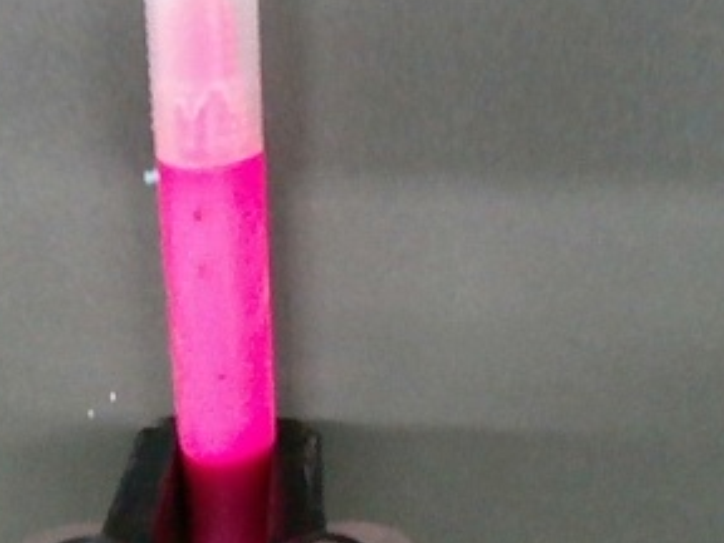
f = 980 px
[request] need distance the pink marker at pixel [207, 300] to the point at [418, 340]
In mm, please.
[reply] 40 mm or so.
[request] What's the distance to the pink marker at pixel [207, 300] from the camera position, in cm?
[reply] Close to 13.0 cm.
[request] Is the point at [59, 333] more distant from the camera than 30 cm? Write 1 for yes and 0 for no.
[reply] 0
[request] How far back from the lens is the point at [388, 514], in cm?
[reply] Close to 17.0 cm.
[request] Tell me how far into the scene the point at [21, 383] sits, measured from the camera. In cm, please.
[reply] Estimated at 15.9 cm.
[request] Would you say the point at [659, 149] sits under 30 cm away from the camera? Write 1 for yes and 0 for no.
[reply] 1
